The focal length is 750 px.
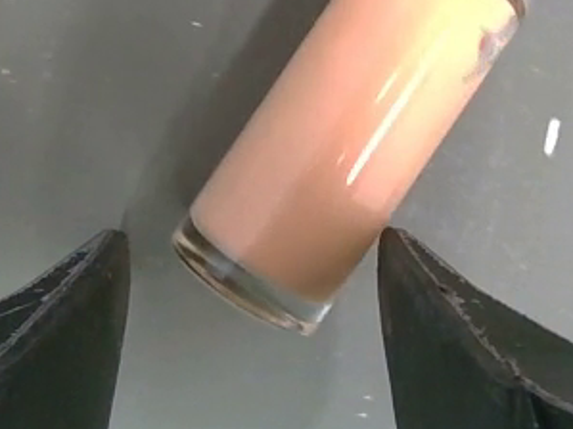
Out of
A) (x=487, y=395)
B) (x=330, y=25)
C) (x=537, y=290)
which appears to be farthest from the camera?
(x=537, y=290)

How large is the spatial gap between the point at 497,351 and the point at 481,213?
8.2cm

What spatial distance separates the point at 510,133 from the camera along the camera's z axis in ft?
0.542

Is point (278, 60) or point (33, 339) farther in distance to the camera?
point (278, 60)

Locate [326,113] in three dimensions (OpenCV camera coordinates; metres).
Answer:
(0.007, -0.017, 0.125)

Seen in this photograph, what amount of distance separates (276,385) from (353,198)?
0.058 metres

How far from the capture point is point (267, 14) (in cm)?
14.8

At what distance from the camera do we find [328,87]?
0.125 m

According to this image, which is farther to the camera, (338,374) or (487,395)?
(338,374)

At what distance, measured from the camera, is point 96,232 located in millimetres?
152

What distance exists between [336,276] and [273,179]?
0.069 ft

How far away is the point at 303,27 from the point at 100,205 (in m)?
0.055

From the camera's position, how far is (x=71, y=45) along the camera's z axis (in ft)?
0.466

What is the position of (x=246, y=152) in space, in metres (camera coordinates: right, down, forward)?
(-0.007, -0.011, 0.130)

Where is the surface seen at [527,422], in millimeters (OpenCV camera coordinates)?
(22, 19, 70)

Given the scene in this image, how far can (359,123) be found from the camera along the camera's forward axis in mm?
125

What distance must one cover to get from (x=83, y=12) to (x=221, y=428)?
0.093 m

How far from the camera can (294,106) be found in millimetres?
127

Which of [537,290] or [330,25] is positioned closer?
[330,25]

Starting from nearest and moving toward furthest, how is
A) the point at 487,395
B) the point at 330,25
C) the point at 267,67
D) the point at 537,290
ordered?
the point at 487,395, the point at 330,25, the point at 267,67, the point at 537,290

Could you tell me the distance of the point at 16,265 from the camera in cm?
15.0

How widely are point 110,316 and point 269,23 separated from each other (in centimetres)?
6.5

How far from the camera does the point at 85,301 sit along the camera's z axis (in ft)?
0.369
